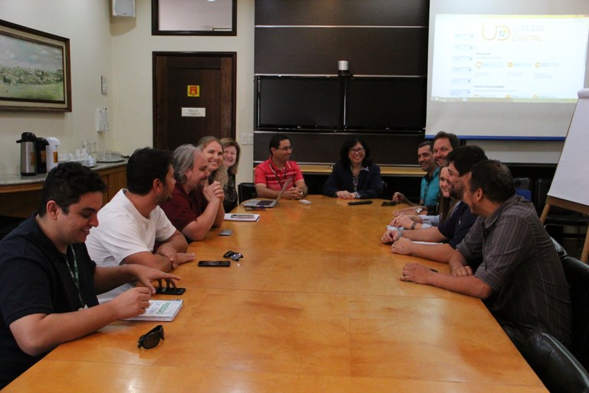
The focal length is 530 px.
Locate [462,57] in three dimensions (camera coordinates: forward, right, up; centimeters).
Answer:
(594, 187, 154)

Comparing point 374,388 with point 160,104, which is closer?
point 374,388

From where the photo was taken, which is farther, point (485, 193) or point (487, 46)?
point (487, 46)

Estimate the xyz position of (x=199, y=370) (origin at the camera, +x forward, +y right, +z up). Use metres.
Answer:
(1.37, -0.24, -0.44)

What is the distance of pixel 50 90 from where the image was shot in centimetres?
509

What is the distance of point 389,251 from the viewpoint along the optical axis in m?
2.76

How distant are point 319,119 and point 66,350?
16.6 ft

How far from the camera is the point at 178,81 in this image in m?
6.54

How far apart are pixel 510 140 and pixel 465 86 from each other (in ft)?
2.60

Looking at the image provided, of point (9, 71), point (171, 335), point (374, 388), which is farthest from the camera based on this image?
point (9, 71)

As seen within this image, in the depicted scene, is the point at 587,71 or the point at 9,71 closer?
the point at 9,71

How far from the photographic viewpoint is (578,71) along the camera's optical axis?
5832mm

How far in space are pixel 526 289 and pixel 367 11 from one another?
4673 millimetres

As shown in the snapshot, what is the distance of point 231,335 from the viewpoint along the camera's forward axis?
1.59 meters

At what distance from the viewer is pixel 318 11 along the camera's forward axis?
6160mm

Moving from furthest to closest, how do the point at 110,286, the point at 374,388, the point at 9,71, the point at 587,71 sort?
1. the point at 587,71
2. the point at 9,71
3. the point at 110,286
4. the point at 374,388

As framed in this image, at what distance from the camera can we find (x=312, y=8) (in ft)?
20.2

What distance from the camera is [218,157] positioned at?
3789mm

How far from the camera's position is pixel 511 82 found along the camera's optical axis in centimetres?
595

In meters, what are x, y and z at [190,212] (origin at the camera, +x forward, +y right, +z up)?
(3.00, -0.58, -0.09)

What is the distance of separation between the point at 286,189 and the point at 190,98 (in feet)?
7.76

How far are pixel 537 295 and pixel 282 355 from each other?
1207mm

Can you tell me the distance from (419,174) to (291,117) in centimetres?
160
